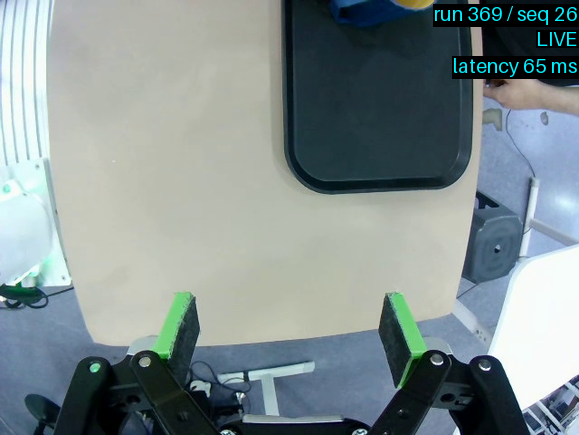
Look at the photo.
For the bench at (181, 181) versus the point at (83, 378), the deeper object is the bench at (181, 181).
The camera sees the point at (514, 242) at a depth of 109 cm.
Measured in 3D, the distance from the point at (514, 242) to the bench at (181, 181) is 126 cm.
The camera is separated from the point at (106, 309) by 41 cm.
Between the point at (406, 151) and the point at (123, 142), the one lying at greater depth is the point at (406, 151).
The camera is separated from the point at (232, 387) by 160 cm.
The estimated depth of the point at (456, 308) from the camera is 89 cm.
